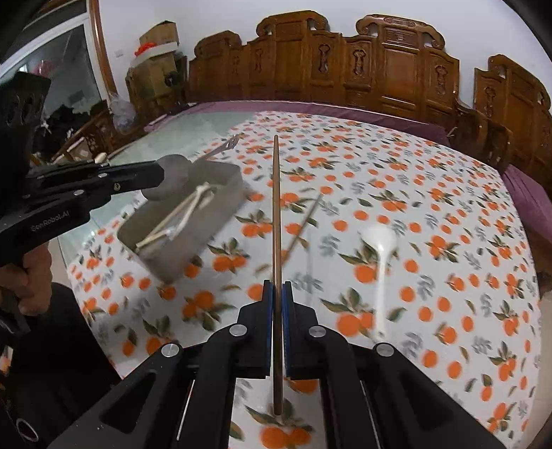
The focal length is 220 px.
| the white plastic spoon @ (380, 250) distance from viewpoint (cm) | 26.0 |
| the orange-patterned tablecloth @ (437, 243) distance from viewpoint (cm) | 25.3 |
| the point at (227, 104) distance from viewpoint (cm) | 143.6 |
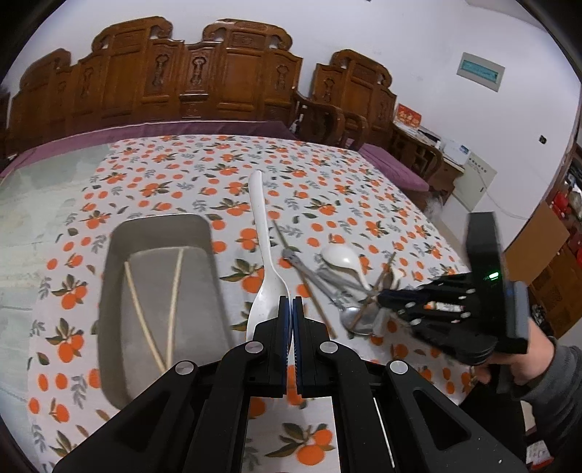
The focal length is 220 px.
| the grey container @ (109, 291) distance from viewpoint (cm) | 16.7 |
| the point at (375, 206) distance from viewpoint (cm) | 50.4 |
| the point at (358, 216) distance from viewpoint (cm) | 44.6 |
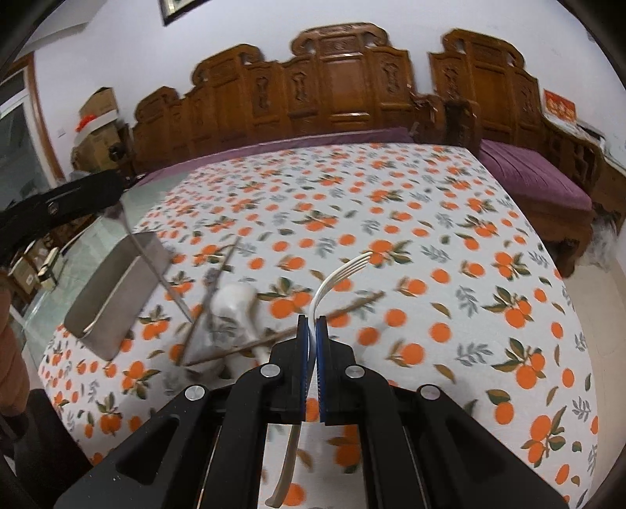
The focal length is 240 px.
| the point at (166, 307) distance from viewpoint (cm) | 27.4 |
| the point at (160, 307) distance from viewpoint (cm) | 27.5 |
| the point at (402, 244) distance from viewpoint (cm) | 28.2 |
